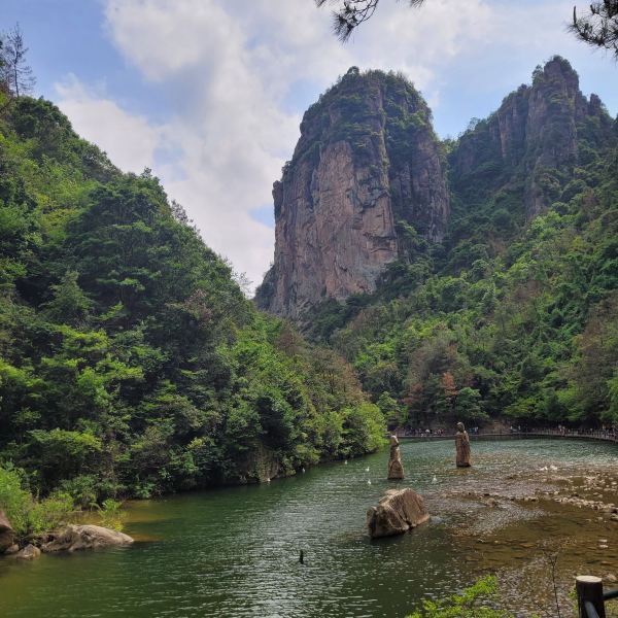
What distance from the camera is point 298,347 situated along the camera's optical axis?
5438cm

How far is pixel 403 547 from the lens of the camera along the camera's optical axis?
15484 millimetres

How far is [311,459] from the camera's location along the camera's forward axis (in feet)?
128

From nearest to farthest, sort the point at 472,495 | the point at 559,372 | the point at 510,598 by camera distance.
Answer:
the point at 510,598
the point at 472,495
the point at 559,372

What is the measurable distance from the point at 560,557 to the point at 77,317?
25483 mm

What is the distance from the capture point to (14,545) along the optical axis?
1686 centimetres

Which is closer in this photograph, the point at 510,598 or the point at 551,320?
the point at 510,598

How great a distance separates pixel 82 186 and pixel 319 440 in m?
26.2

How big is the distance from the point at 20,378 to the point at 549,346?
56.5 m

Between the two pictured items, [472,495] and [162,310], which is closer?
[472,495]

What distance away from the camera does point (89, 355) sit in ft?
90.0

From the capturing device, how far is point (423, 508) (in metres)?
18.8

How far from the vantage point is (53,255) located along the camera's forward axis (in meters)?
33.8

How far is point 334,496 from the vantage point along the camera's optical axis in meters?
25.2

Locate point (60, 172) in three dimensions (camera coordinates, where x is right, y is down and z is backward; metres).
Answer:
(-19.55, -10.72, -43.81)

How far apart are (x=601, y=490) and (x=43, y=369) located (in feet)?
79.1

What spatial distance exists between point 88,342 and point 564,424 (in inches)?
1884

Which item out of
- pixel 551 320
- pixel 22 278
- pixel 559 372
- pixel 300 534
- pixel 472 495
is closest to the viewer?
pixel 300 534

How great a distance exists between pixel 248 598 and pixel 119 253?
88.2 ft

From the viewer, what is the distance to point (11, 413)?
79.6ft

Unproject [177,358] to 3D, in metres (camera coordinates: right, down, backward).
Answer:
(-7.84, 2.98, -33.28)

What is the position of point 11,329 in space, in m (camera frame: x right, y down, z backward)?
(-14.15, 0.96, -26.55)
